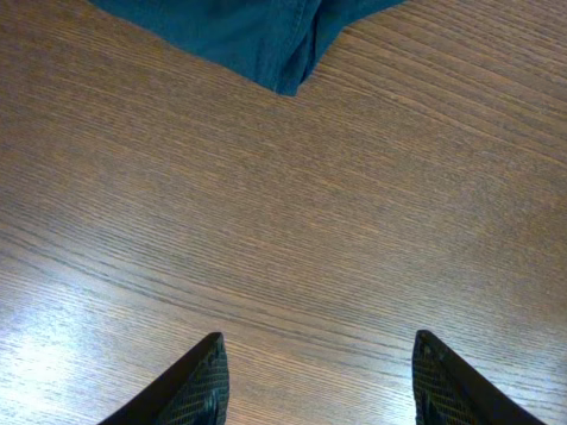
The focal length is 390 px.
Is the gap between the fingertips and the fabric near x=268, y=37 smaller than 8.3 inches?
Yes

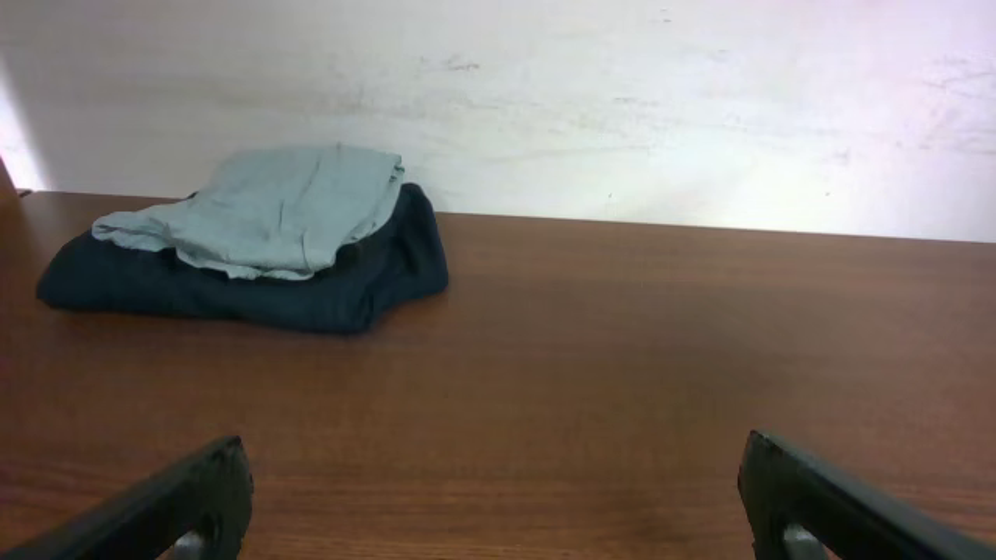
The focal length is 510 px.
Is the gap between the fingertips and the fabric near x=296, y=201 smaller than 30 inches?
Yes

